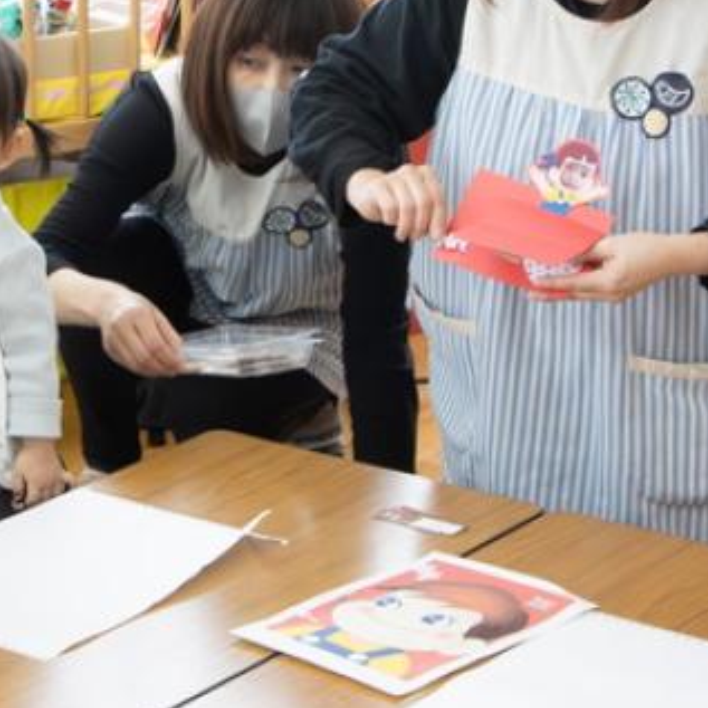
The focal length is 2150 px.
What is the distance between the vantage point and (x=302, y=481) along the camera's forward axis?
2.31m

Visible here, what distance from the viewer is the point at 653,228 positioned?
2.41 meters

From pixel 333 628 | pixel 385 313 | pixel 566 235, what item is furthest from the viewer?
pixel 385 313

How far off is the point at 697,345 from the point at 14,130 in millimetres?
848

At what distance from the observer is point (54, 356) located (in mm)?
2584

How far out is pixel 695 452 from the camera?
248 cm

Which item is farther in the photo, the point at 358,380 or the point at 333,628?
the point at 358,380

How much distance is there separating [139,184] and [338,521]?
101 cm

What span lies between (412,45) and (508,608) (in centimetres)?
86

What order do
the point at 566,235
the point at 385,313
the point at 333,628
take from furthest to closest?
the point at 385,313 > the point at 566,235 > the point at 333,628

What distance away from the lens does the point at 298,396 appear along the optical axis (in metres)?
3.18

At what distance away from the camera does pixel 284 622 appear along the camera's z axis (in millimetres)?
1928

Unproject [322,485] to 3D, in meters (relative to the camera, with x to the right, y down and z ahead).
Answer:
(-0.03, 0.14, 2.30)

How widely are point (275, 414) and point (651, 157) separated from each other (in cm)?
94

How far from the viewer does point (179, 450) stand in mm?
2419

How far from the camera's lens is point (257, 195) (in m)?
3.06

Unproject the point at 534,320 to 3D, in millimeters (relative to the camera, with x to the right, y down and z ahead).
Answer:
(208, -38, 2498)

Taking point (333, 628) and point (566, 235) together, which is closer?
point (333, 628)

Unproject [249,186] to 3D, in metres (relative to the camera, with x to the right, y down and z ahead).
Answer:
(-0.15, -0.24, 3.07)

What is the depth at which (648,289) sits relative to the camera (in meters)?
2.42

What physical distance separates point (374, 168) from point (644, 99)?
0.32m

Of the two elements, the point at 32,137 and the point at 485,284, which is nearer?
the point at 485,284

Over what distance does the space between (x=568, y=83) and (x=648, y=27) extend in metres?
0.11
